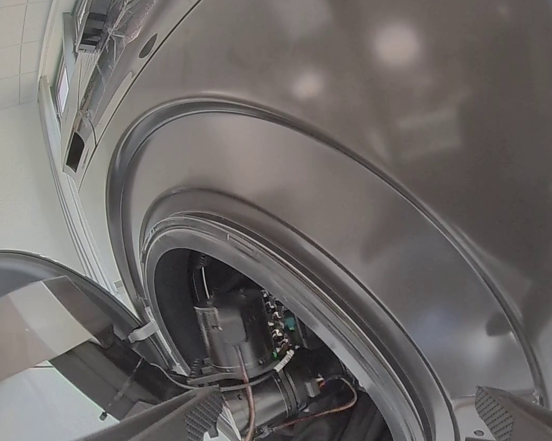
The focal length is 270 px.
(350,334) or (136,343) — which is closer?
(350,334)

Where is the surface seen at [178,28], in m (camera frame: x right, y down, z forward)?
(-0.050, -0.092, 0.118)

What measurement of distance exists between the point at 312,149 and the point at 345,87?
0.081 feet

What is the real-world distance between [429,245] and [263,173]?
0.073 metres

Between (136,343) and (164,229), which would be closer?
(164,229)

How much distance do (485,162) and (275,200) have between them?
84mm

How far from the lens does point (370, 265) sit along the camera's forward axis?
0.322 feet

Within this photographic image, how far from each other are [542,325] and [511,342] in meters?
0.014

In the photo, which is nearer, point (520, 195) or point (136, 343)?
point (520, 195)

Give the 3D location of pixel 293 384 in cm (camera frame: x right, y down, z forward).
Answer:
(0.9, 13.6, 20.3)

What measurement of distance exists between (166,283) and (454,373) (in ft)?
0.920

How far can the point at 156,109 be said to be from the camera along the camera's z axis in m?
0.155

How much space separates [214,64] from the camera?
112 mm

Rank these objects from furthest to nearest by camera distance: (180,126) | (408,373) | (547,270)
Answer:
(180,126), (408,373), (547,270)

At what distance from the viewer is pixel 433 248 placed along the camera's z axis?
0.251 feet

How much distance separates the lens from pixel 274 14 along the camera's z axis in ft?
0.280

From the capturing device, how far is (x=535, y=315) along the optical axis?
0.184ft

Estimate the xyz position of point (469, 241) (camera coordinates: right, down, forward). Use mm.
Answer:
(56, 5, 67)

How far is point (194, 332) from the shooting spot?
1.126 feet

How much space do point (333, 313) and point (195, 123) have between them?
0.379 ft

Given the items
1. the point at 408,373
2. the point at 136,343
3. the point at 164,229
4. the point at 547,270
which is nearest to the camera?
the point at 547,270

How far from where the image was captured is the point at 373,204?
8.7cm

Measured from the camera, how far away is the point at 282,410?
0.198m
